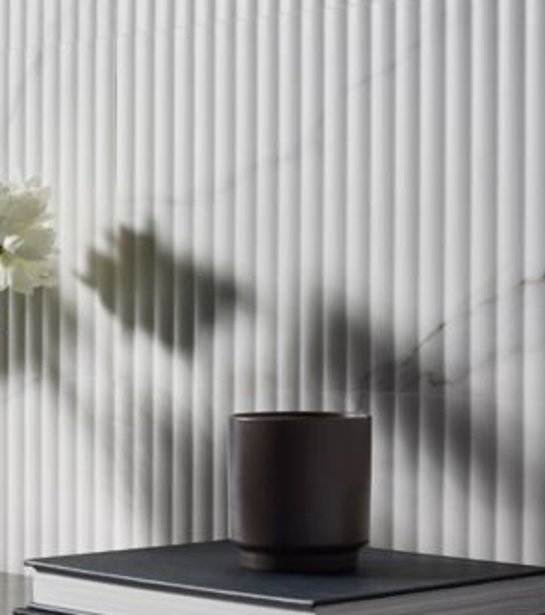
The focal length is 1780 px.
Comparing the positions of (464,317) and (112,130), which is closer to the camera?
(464,317)

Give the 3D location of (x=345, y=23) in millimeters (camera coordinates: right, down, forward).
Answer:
(41, -159, 990)

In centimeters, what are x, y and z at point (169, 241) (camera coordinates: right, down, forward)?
(-6, -4, 109)

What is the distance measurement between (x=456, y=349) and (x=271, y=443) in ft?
0.44

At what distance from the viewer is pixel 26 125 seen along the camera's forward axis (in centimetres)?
118

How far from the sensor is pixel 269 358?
1.03m

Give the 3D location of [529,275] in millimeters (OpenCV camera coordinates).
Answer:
(130, -16, 900)

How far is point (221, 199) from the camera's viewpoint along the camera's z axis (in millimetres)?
1058

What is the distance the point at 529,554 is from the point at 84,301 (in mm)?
372

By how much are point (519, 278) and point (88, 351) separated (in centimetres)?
34

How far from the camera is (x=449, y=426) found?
0.94m

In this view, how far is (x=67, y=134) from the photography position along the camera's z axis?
1152mm

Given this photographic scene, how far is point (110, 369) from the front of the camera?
44.3 inches

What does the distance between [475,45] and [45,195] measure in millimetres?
307

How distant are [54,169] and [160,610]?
0.42 m

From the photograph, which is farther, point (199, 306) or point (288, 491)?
point (199, 306)

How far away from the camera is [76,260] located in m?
1.14

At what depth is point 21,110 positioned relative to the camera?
119 centimetres

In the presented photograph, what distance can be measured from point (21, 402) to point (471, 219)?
0.39 meters

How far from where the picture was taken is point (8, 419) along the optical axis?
3.92 ft
